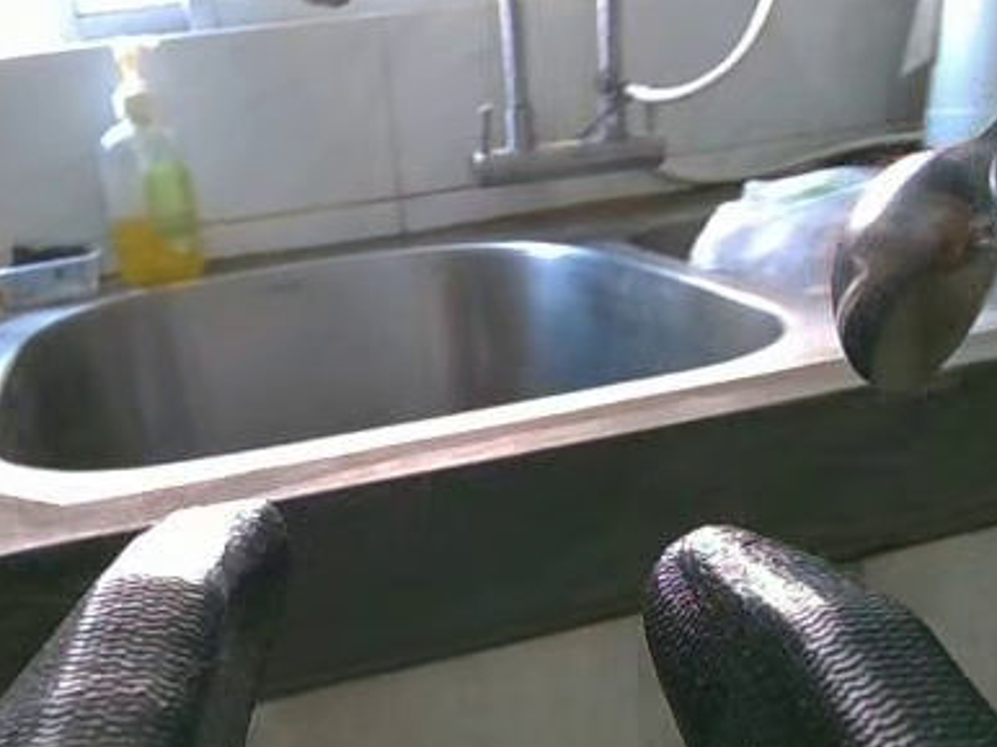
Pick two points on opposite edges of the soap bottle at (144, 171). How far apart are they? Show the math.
Real size: about 17.8 cm
Endpoints: (125, 50), (163, 282)
Size in the image = sqrt((163 - 125)^2 + (282 - 50)^2) = 235 px
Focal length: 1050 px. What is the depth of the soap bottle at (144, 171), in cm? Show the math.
Depth = focal length * real size / size in the image = 1050 * 17.8 / 235 = 79.5 cm
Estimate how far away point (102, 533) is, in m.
0.373
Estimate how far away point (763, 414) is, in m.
0.423
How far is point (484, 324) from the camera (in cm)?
87.8
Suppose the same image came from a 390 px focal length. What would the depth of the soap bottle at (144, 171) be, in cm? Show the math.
Depth = focal length * real size / size in the image = 390 * 17.8 / 235 = 29.5 cm
